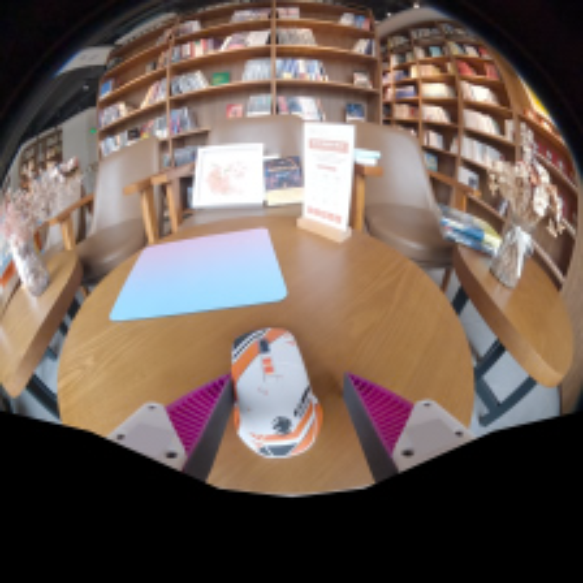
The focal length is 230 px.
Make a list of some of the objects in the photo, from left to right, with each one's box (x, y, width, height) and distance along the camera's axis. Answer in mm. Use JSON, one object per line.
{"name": "brown leather chair", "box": [52, 138, 109, 148], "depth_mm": 762}
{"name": "pink blue mouse pad", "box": [109, 229, 177, 91], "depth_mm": 332}
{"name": "white framed picture", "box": [190, 143, 75, 65], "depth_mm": 816}
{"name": "dark book", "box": [263, 156, 42, 50], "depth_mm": 825}
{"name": "white sign with wooden base", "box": [297, 122, 57, 120], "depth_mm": 327}
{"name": "dark book", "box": [346, 102, 18, 20], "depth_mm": 1379}
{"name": "brown leather chair", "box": [354, 122, 99, 146], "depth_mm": 838}

